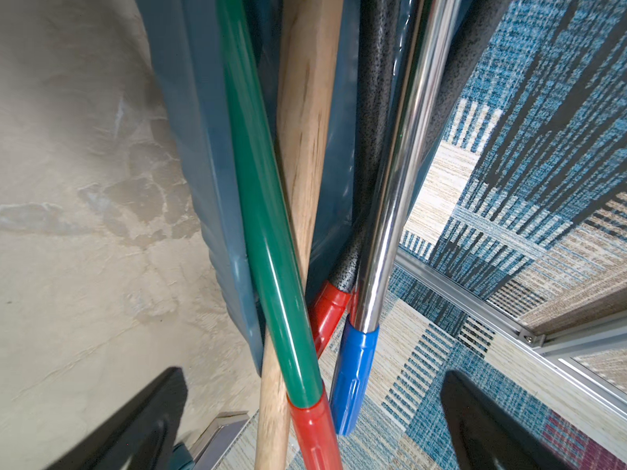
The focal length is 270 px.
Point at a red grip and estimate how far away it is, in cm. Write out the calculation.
Pixel: (314, 424)
Edge pixels: (297, 440), (335, 432)
Apparent size = √((335 - 297)² + (440 - 432)²) = 39 px
True size ≈ 2.4 cm
Depth = focal length × true size / apparent size = 270 × 2.4 / 39 = 16.6 cm
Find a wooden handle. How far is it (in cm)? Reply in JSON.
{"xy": [311, 22], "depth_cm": 11.8}
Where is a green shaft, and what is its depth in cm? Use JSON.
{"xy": [263, 206], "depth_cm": 10.8}
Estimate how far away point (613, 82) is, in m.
0.244
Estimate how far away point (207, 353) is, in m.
0.268
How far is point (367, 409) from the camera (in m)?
0.560
